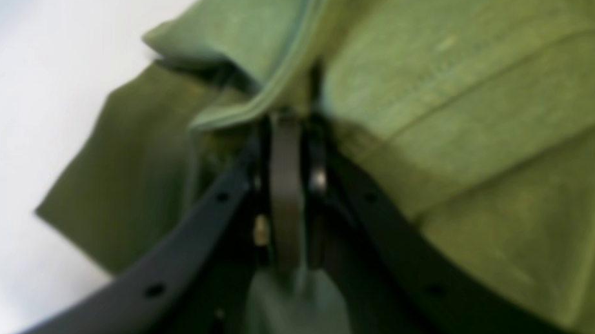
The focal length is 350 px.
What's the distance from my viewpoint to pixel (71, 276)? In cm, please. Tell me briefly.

The estimated depth of pixel (71, 276) from the camera is 18.6 cm.

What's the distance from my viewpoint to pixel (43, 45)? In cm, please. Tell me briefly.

The estimated depth of pixel (43, 45) from the camera is 22.0 cm.

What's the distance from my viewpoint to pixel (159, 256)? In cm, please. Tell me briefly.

The estimated depth of pixel (159, 256) from the camera is 6.5 cm.

